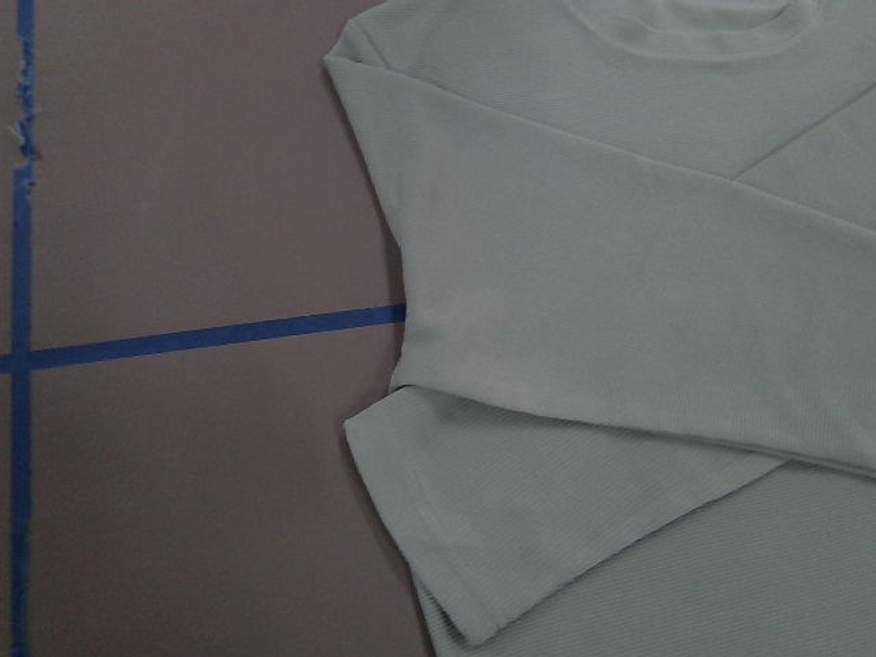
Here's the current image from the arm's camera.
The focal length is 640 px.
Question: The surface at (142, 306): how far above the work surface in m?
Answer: It's 0.000 m up.

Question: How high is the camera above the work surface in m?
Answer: It's 0.327 m up.

